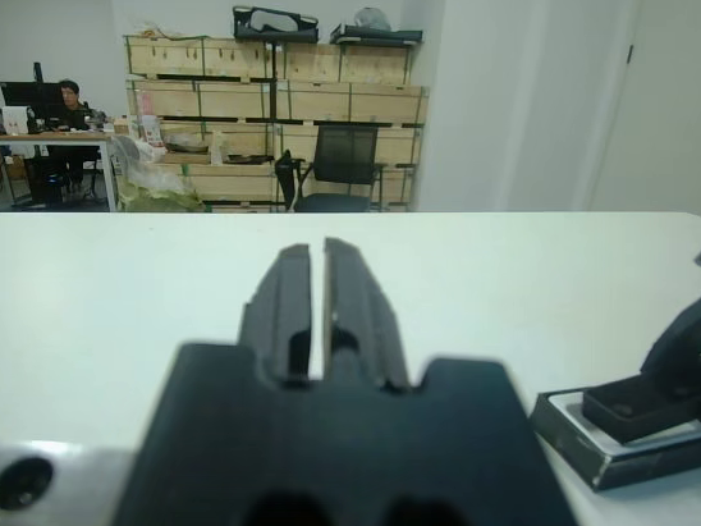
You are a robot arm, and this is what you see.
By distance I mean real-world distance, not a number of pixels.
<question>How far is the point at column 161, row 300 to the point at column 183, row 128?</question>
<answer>89.1 in</answer>
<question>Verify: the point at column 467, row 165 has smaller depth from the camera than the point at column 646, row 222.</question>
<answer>no</answer>
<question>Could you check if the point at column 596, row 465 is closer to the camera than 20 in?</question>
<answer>yes</answer>
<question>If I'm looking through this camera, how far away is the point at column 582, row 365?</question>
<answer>11.4 in</answer>
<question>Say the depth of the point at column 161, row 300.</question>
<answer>13.5 in</answer>
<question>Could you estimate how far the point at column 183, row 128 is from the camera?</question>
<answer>89.2 in</answer>
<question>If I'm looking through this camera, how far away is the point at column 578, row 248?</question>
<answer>22.3 in</answer>
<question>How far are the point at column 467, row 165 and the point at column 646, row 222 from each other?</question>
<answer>76.4 in</answer>
